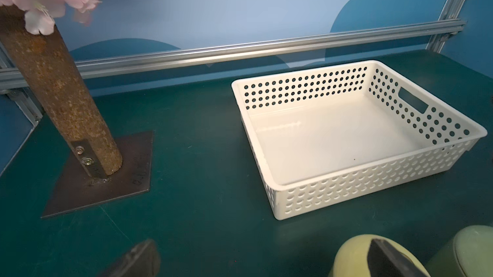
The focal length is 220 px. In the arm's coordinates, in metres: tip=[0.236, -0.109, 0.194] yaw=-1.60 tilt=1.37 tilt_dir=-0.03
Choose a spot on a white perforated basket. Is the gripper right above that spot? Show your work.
White perforated basket: pixel (343, 141)
Spot straight below the gripper: below the picture
Error right in the picture ≈ 0.146 m
Error up in the picture ≈ 0.249 m
Picture right, in the arm's axes = (cos(yaw), sin(yaw)) = (cos(-1.60), sin(-1.60)) = (-0.029, -1.000)
Picture up, in the arm's axes = (-sin(yaw), cos(yaw)) = (1.000, -0.029)
Move = error right · picture right + error up · picture up = 0.146 · (-0.029, -1.000) + 0.249 · (1.000, -0.029) = (0.245, -0.153) m
Goal = tip + move = (0.236, -0.109) + (0.245, -0.153) = (0.481, -0.262) m
Distance to move = √(0.245² + (-0.153)²) = 0.289 m
Lined up (within 0.02 m)? 0.289 ≥ 0.02, so no
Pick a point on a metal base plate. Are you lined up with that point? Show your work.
Metal base plate: pixel (81, 191)
Spot straight below the gripper: below the picture
Error right in the picture ≈ -0.269 m
Error up in the picture ≈ 0.151 m
Picture right, in the arm's axes = (cos(yaw), sin(yaw)) = (cos(-1.60), sin(-1.60)) = (-0.029, -1.000)
Picture up, in the arm's axes = (-sin(yaw), cos(yaw)) = (1.000, -0.029)
Move = error right · picture right + error up · picture up = -0.269 · (-0.029, -1.000) + 0.151 · (1.000, -0.029) = (0.159, 0.265) m
Goal = tip + move = (0.236, -0.109) + (0.159, 0.265) = (0.395, 0.156) m
Distance to move = √(0.159² + 0.265²) = 0.309 m
Lined up (within 0.02 m)? 0.309 ≥ 0.02, so no
